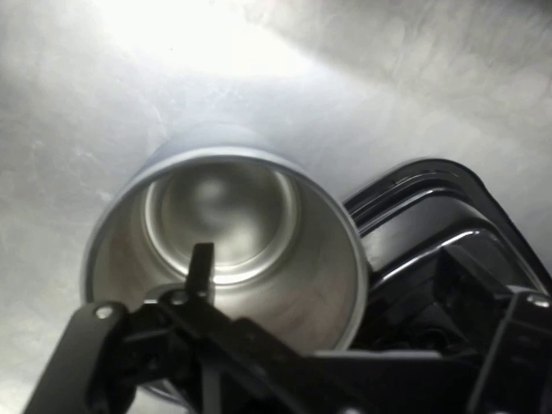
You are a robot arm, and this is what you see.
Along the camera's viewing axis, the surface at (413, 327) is 19.5 cm out.
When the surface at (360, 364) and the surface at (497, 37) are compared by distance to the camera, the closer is the surface at (360, 364).
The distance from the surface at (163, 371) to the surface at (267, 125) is 13.0 cm.
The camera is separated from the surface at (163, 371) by 11.4 cm.
